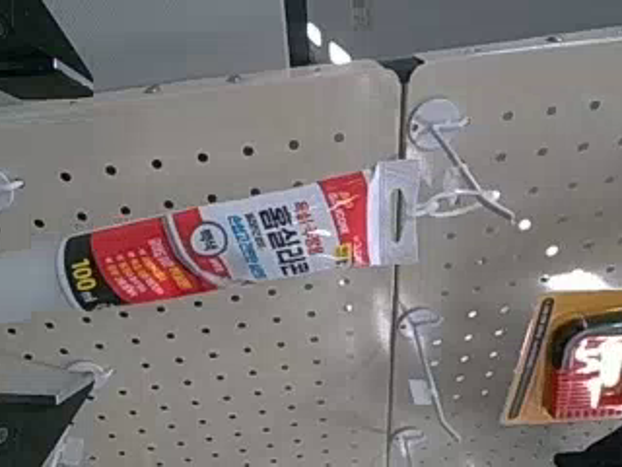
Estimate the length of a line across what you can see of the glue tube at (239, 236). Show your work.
True size ≈ 3.8 cm
Endpoints: (234, 200), (247, 283)
Size in pixels = √((247 − 234)² + (283 − 200)²) = 84 px
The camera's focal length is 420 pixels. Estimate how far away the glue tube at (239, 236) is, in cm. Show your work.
Depth = focal length × true size / size in pixels = 420 × 3.8 / 84 = 19.0 cm
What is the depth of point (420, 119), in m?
0.263
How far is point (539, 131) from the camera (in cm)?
27.9
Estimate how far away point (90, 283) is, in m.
0.180
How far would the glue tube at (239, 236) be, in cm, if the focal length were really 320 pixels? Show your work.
Depth = focal length × true size / size in pixels = 320 × 3.8 / 84 = 14.5 cm
